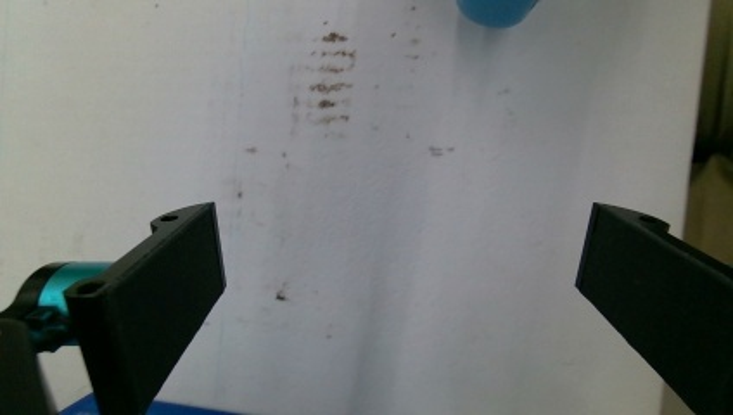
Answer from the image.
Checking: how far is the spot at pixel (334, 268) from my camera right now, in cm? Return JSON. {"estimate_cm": 25.6}
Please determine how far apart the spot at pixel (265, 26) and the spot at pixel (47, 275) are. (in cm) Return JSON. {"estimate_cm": 22.9}
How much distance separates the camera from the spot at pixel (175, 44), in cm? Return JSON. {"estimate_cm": 26.2}
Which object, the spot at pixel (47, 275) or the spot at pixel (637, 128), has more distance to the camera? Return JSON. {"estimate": "spot at pixel (637, 128)"}
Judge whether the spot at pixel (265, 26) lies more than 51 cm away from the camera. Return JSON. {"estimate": false}
